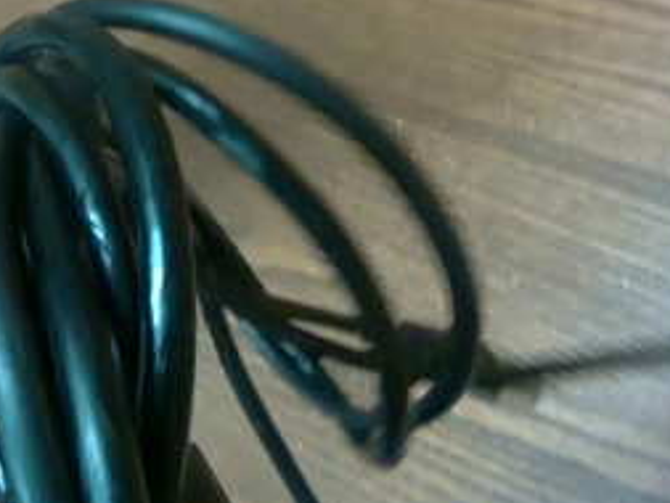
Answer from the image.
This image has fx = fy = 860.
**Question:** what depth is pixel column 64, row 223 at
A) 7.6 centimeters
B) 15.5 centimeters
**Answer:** A)

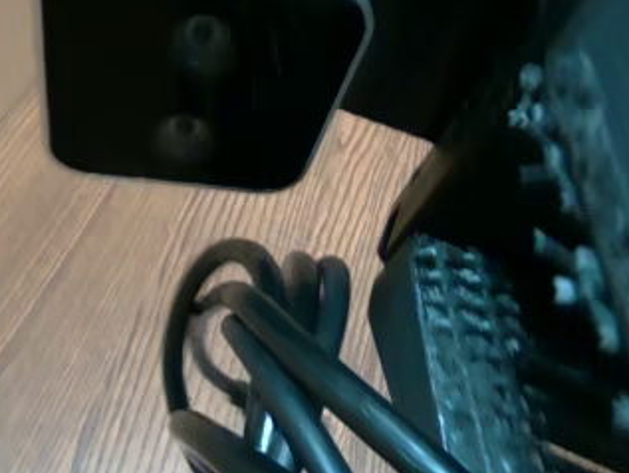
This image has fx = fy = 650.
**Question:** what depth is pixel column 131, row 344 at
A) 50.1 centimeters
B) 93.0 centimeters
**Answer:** A)

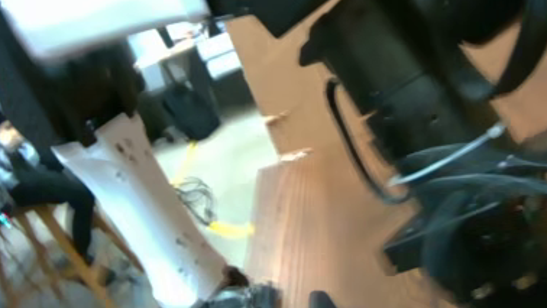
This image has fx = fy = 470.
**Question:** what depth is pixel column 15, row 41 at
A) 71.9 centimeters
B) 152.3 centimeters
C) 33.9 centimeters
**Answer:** C)

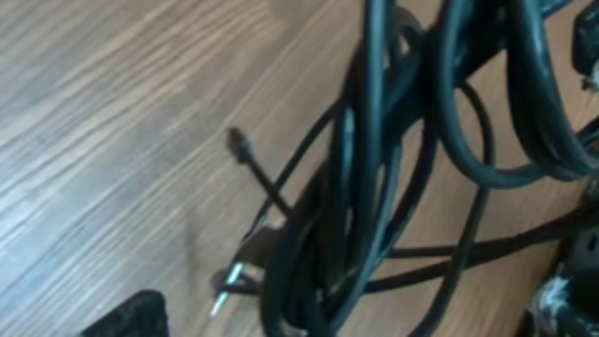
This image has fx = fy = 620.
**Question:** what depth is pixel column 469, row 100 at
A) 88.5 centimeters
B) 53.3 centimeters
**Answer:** B)

